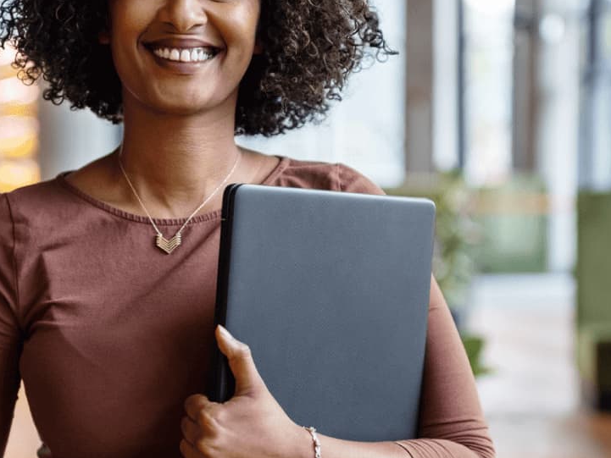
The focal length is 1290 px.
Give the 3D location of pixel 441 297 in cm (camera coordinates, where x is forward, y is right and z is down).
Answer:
(111, 11, 6)

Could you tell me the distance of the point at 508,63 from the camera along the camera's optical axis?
617 inches

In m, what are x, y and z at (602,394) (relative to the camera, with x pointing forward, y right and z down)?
(6.44, 1.45, 0.81)

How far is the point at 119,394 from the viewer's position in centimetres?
102

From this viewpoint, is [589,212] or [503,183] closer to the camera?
[589,212]

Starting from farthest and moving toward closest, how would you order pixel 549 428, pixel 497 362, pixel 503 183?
pixel 503 183 → pixel 497 362 → pixel 549 428

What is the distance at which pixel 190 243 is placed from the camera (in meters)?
1.06

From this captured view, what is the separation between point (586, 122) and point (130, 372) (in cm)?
1282

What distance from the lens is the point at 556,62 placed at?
1415 centimetres

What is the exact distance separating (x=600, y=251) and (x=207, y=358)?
596cm

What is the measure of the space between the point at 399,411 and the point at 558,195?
1324 cm

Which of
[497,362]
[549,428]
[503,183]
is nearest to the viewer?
[549,428]

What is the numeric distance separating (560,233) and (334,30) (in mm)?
12842

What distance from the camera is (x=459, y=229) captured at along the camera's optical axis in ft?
23.5

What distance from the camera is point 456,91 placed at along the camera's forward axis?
54.0ft

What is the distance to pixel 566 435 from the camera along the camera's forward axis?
232 inches

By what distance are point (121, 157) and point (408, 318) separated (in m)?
0.29

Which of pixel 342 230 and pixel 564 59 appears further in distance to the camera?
pixel 564 59

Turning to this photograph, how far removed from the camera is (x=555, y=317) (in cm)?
1042

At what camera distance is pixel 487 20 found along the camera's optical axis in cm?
1599

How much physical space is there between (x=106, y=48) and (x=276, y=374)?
39 centimetres

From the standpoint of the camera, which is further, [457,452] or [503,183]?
[503,183]

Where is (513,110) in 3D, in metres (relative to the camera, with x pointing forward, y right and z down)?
(15.49, 2.47, -1.42)
